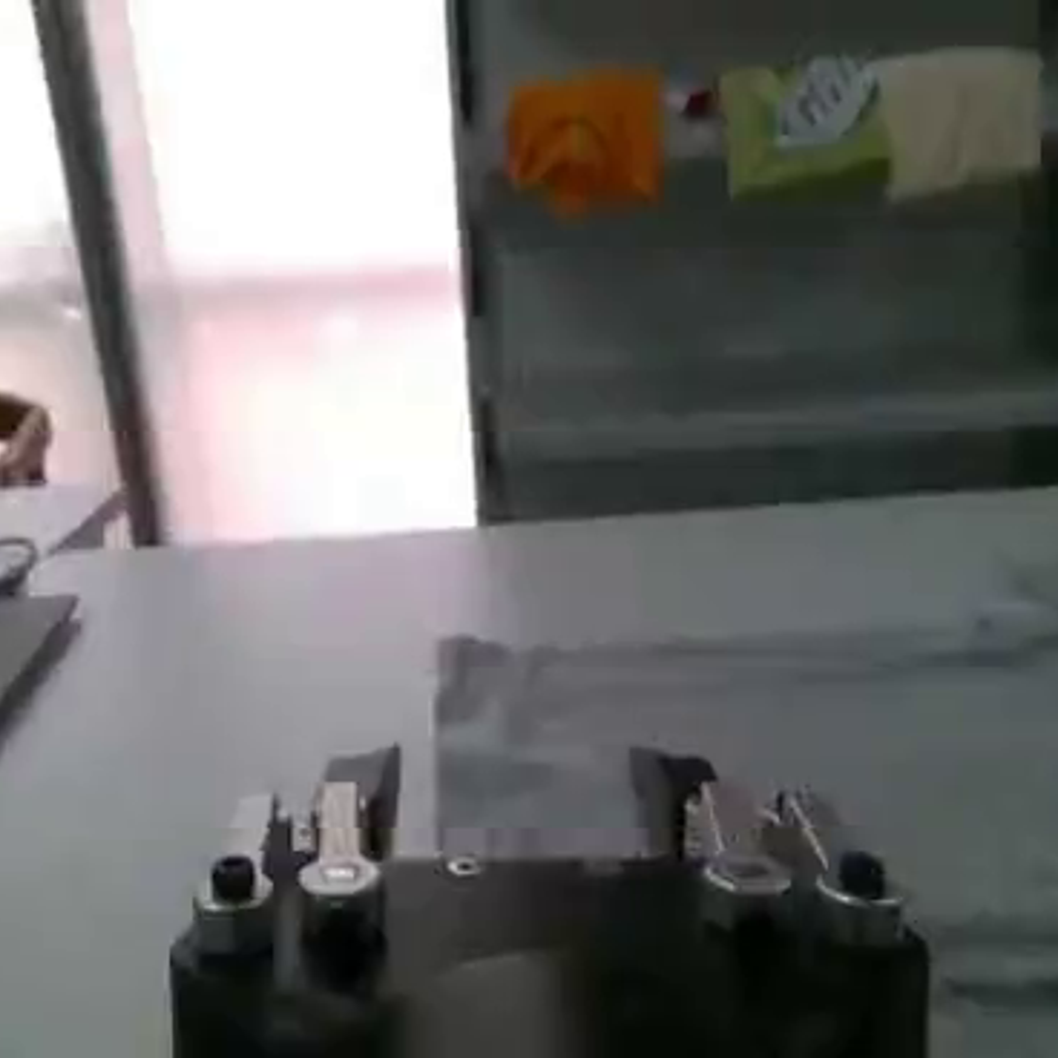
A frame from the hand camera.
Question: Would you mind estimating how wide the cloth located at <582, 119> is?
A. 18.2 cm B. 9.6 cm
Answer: A. 18.2 cm

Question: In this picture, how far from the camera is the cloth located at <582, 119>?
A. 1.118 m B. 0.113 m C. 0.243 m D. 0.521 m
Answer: A. 1.118 m

